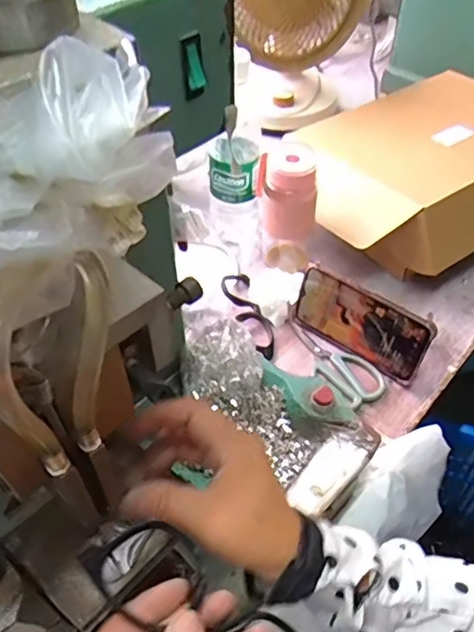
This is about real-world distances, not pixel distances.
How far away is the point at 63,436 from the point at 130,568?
0.362ft

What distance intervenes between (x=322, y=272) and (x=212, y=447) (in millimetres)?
381

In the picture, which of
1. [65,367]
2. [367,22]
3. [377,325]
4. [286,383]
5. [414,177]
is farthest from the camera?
[367,22]

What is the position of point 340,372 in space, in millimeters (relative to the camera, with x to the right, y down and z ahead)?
(120, 66, 626)

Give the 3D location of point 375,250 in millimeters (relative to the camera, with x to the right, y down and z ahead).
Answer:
(187, -84, 746)

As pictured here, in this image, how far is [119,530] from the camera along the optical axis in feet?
0.998

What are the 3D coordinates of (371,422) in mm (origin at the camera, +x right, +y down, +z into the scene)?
(147, 116, 581)

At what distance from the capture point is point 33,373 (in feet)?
0.674

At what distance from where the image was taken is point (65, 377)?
221 mm

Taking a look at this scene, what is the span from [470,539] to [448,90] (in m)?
0.886

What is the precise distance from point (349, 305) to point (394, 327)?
0.058 metres

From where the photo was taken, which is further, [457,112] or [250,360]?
[457,112]

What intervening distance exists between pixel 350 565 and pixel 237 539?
7.3cm

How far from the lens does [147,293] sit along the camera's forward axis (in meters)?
0.242

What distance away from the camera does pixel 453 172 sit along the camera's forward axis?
1078mm

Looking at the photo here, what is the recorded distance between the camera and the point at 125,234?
16.7 cm

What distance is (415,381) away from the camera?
615 millimetres

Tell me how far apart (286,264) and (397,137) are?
517 millimetres

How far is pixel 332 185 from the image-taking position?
68.0 centimetres

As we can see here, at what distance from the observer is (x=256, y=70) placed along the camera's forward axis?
3.234 ft

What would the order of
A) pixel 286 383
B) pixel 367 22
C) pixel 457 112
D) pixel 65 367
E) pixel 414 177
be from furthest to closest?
pixel 367 22
pixel 414 177
pixel 457 112
pixel 286 383
pixel 65 367

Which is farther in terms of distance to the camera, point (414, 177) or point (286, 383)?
point (414, 177)

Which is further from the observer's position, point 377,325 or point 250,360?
point 377,325
